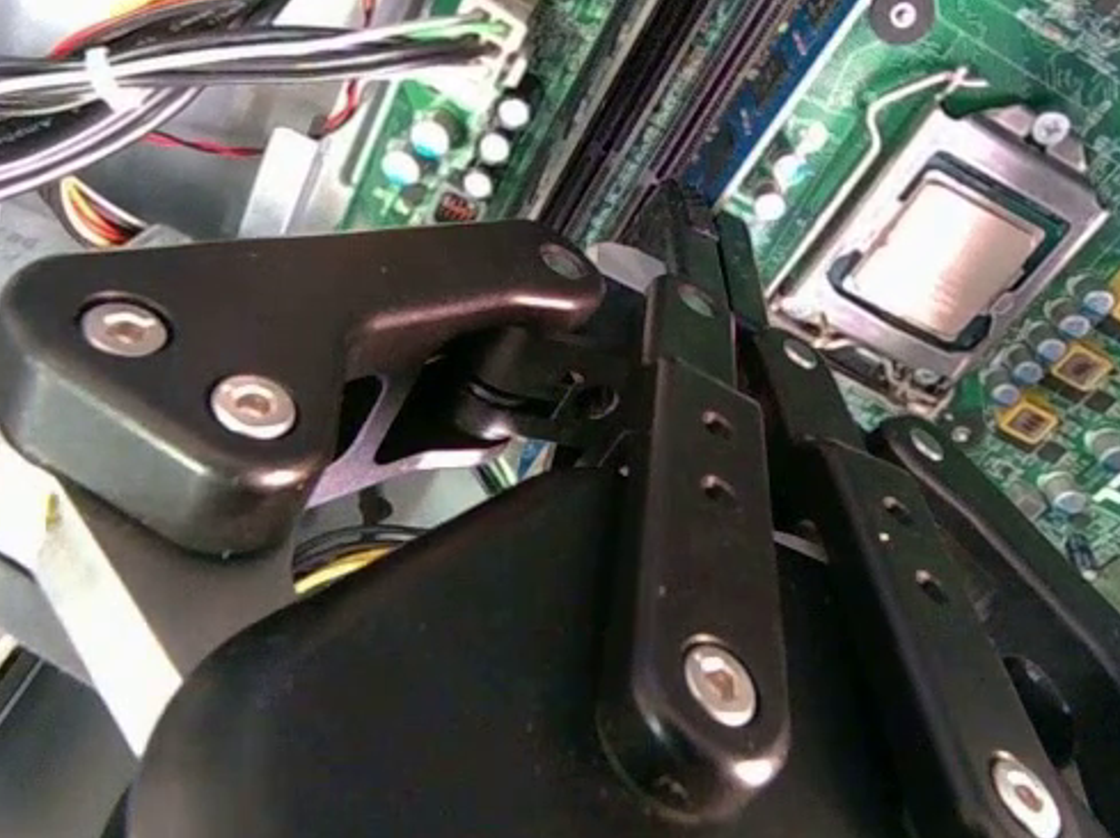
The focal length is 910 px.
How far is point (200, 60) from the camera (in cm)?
13.2
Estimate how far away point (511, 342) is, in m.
0.112
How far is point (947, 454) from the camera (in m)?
0.124
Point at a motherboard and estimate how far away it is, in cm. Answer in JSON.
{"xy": [986, 30], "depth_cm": 17.3}
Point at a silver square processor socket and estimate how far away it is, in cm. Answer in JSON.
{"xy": [951, 253], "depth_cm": 19.2}
